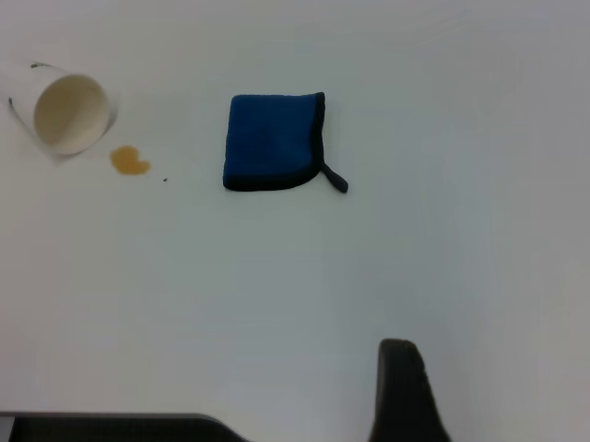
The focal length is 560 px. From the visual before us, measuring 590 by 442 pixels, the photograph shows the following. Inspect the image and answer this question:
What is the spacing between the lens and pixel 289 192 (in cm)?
58.2

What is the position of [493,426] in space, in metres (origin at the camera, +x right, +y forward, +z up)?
(0.161, 0.449, -0.160)

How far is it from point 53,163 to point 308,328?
34.4 cm

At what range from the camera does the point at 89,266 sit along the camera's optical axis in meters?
0.552

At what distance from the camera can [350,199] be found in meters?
0.573

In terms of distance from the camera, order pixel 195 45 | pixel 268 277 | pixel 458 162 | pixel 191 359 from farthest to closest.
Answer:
pixel 195 45 > pixel 458 162 > pixel 268 277 > pixel 191 359

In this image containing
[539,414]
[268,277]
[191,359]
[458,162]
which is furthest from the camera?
[458,162]

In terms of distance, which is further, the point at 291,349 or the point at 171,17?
the point at 171,17

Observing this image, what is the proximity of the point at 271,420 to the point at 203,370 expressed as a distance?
0.242 feet

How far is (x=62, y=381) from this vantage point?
1.617 ft

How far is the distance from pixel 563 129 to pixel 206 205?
386 mm

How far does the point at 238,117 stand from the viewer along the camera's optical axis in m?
0.622

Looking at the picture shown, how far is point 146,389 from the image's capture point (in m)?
0.484

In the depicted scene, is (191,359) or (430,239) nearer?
(191,359)

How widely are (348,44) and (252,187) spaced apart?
240mm

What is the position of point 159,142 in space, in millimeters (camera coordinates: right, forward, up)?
(-146, 630, 94)

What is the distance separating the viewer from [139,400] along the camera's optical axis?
48.0cm

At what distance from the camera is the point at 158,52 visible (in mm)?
709

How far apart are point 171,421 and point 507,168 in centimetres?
40.5

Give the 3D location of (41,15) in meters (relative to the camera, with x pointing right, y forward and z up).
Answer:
(-0.336, 0.763, 0.285)

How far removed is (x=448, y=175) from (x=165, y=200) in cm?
29.5

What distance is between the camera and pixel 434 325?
1.627ft

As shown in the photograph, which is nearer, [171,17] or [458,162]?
[458,162]
